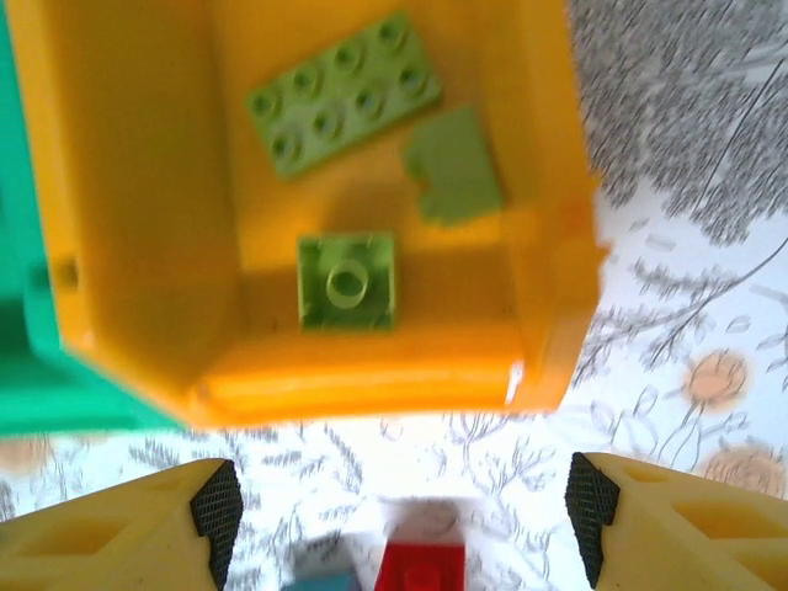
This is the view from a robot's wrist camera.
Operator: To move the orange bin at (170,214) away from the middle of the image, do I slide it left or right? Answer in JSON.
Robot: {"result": "left"}
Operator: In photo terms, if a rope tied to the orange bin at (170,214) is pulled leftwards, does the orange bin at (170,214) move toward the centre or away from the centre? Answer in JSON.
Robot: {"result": "away from the centre"}
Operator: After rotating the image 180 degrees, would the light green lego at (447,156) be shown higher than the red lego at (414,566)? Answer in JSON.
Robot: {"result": "no"}
